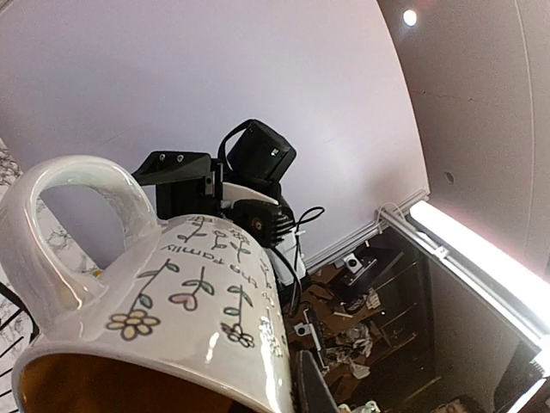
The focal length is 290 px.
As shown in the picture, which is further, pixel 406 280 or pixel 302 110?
pixel 406 280

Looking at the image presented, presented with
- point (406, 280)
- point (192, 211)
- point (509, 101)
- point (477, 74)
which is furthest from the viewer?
point (406, 280)

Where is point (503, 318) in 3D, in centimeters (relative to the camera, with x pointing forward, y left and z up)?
(41.1, -42.1, -20.0)

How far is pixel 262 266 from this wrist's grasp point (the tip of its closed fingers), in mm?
44

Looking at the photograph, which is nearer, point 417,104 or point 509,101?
point 509,101

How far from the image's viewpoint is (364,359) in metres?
3.786

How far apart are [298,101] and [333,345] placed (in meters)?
3.553

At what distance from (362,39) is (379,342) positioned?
4.314 m

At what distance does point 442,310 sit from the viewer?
11.266ft

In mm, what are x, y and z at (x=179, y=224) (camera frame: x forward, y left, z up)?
(125, 45, -6)

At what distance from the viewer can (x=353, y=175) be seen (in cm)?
77.5

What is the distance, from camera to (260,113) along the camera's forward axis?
0.636m

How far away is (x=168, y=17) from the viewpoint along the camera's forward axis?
1.588 feet

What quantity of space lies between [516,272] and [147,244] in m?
0.615

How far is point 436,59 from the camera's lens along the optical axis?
167.5cm

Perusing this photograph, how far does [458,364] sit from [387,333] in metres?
1.343

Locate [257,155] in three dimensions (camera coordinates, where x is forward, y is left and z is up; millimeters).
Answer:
(336, 27, 67)

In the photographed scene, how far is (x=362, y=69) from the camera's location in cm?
65.5

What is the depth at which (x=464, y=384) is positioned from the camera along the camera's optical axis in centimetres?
347.5

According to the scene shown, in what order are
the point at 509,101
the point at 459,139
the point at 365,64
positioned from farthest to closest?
the point at 459,139
the point at 509,101
the point at 365,64

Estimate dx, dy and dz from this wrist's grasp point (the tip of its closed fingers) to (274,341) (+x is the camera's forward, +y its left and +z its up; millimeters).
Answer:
(-10, 3, 14)

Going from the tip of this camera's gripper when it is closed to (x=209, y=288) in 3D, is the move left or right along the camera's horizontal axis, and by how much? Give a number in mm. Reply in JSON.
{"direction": "left", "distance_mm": 23}

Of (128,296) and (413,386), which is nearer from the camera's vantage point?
(128,296)

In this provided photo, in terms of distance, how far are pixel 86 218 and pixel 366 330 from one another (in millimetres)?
3722

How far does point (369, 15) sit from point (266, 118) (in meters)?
0.385

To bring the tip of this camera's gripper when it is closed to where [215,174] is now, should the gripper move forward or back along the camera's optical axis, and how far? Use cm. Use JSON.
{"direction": "forward", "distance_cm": 19.1}

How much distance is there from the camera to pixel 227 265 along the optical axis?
102mm
